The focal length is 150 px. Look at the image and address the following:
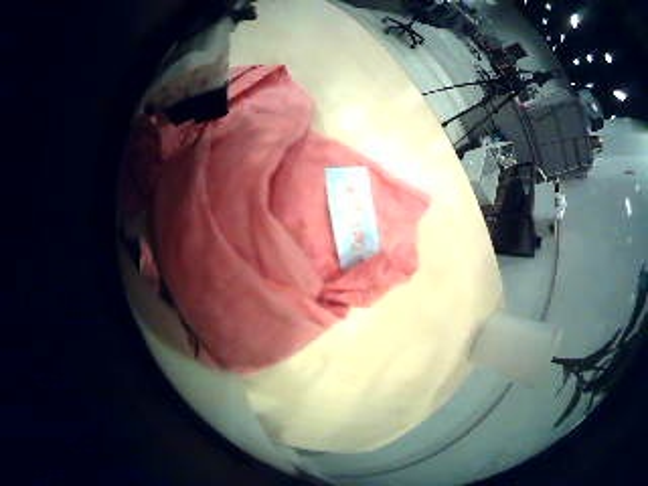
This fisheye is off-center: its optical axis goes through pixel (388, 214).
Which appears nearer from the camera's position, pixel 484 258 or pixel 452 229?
pixel 452 229

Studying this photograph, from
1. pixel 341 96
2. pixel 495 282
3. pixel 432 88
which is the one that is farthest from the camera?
pixel 432 88

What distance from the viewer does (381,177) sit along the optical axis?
149 mm

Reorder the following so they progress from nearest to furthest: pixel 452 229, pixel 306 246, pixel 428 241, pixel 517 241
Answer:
pixel 306 246, pixel 428 241, pixel 452 229, pixel 517 241

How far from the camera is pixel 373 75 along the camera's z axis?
0.16 meters

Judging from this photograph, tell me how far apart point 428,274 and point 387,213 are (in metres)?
0.11

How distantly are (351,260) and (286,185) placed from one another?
0.269 feet

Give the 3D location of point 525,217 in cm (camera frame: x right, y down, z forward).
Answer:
(85.2, 2.3, 74.3)

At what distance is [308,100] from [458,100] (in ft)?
7.60

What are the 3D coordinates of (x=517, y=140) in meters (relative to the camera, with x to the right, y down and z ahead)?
(1.355, -0.774, 1.188)

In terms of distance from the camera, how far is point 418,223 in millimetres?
186

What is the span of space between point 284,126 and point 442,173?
0.670 ft

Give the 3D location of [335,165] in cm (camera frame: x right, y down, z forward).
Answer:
(-4.8, -4.4, 12.7)

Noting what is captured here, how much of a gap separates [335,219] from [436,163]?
6.51 inches

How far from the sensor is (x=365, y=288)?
0.10 meters

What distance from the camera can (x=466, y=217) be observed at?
247mm

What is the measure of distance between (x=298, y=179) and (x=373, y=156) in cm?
8.2

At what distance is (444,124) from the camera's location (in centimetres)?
89.0

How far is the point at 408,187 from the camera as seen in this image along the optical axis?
0.16 meters

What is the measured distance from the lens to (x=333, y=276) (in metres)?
0.12

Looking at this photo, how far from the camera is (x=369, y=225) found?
0.460 feet

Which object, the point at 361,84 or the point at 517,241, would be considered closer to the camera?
the point at 361,84

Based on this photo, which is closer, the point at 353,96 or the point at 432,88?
the point at 353,96
